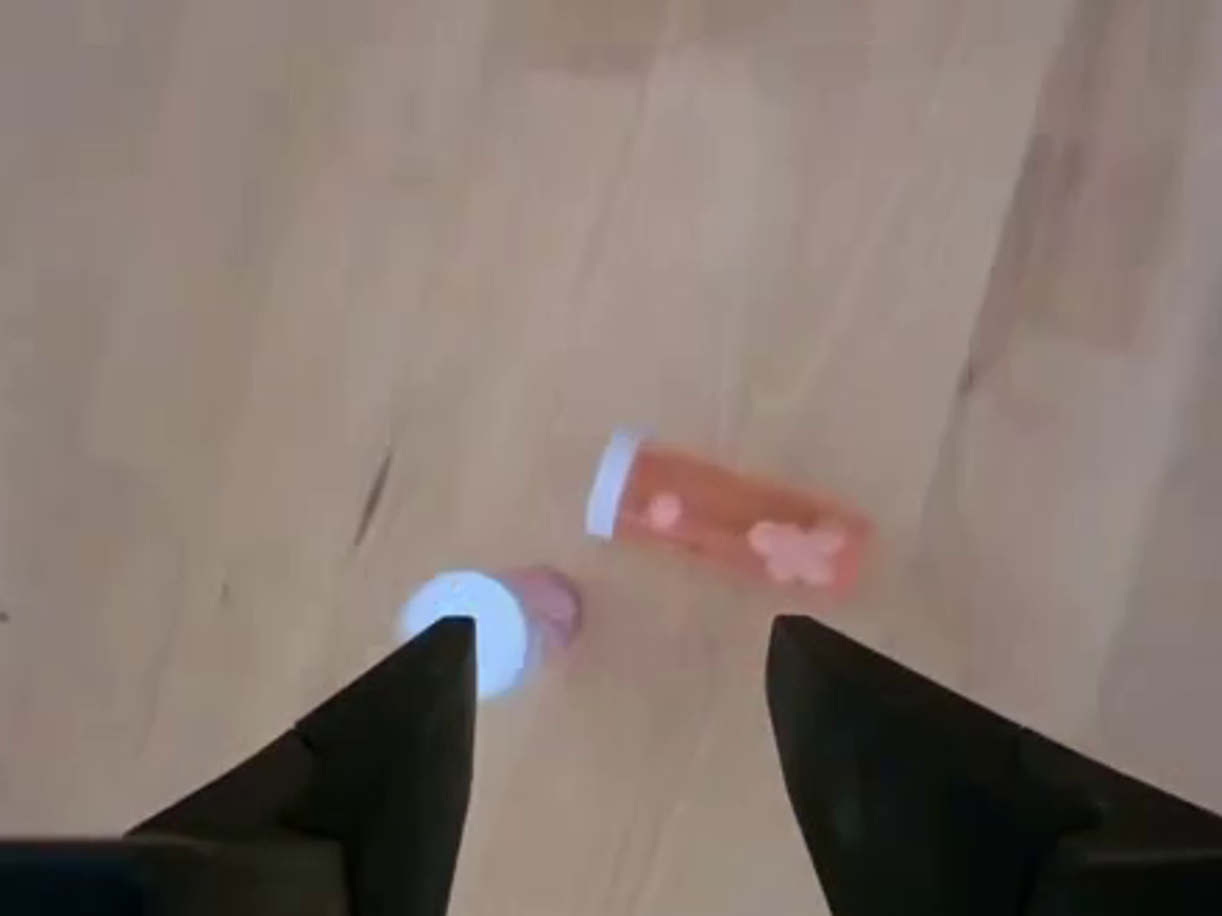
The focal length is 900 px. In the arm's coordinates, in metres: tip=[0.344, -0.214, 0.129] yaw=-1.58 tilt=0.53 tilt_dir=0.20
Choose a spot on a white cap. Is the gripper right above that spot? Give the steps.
White cap: pixel (611, 485)
Going straight down, the gripper lands at: (633, 665)
Gap right in the picture ≈ -0.005 m
Gap up in the picture ≈ 0.051 m
Picture right, in the arm's axes = (cos(yaw), sin(yaw)) = (cos(-1.58), sin(-1.58)) = (-0.009, -1.000)
Picture up, in the arm's axes = (-sin(yaw), cos(yaw)) = (1.000, -0.009)
Move = gap right × picture right + gap up × picture up = -0.005 × (-0.009, -1.000) + 0.051 × (1.000, -0.009) = (0.051, 0.005) m
Target = tip + move = (0.344, -0.214) + (0.051, 0.005) = (0.395, -0.209) m
Length of the move = √(0.051² + 0.005²) = 0.051 m
Lined up (within 0.02 m)? 0.051 ≥ 0.02, so no
